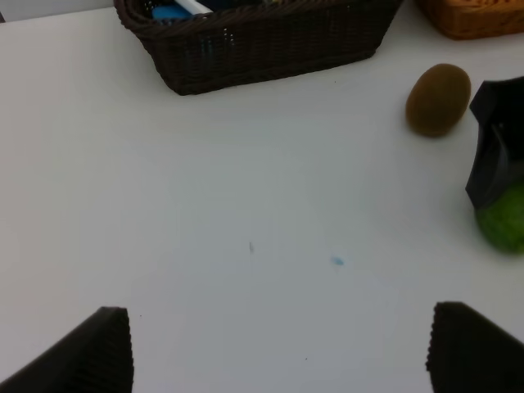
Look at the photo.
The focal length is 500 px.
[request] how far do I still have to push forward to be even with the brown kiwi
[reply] About 0.361 m.
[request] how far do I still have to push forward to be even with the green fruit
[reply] About 0.240 m.
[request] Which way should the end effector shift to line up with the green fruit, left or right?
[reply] Right.
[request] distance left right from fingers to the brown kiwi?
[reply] Right by 0.159 m.
